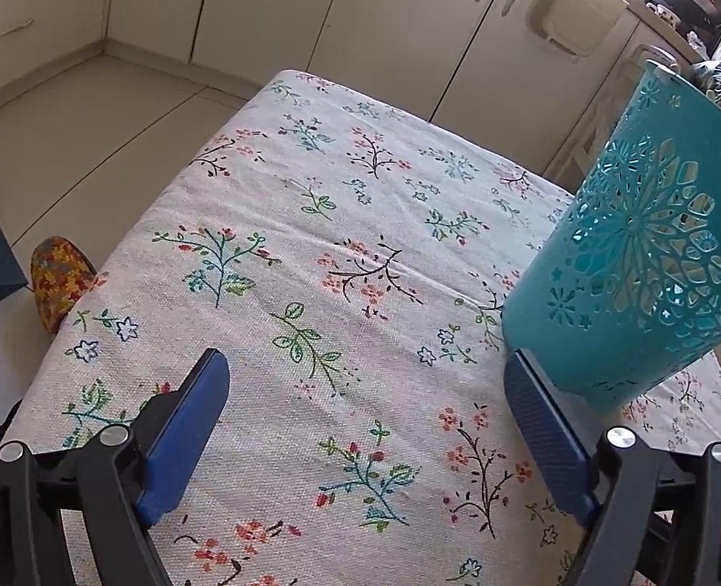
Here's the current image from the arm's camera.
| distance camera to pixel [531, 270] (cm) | 20 |
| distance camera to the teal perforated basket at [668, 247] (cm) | 12 |
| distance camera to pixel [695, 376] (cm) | 26 |
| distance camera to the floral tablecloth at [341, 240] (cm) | 21 |
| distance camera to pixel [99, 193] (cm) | 69 |
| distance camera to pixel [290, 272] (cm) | 18 |
